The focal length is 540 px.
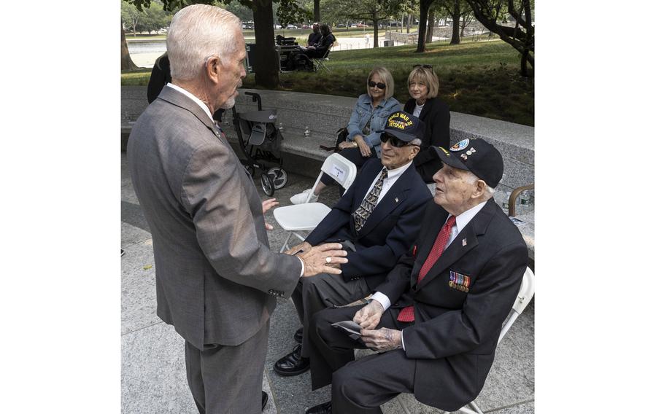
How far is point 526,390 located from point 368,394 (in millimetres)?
1274

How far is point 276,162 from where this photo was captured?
6.86m

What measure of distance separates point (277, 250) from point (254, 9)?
20.0 feet

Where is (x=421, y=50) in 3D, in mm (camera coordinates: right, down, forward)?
(3770, -6601, 22875)

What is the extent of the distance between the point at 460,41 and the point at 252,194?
90.6ft

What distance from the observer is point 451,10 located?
72.9ft

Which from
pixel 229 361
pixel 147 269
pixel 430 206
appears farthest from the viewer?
pixel 147 269

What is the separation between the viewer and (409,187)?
10.7 feet

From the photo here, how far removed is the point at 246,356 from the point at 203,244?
2.10 ft

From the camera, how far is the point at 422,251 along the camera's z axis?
266 centimetres

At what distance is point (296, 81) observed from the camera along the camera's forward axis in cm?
1323

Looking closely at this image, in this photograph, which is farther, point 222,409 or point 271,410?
point 271,410

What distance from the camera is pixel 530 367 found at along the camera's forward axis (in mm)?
3355

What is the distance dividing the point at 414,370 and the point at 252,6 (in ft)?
27.6

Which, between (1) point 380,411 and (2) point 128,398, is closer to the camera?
(1) point 380,411

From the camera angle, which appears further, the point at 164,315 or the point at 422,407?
the point at 422,407

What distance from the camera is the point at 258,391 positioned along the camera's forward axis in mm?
2336

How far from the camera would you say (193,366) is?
7.85 ft

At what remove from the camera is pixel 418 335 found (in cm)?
243

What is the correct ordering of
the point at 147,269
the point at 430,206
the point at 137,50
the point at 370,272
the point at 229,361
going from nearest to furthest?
1. the point at 229,361
2. the point at 430,206
3. the point at 370,272
4. the point at 147,269
5. the point at 137,50

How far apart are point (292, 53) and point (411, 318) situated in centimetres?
1611

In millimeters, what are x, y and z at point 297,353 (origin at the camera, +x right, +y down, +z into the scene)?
(-220, 931, 3436)

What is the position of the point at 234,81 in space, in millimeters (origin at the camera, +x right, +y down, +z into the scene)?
(-337, -435, 1875)
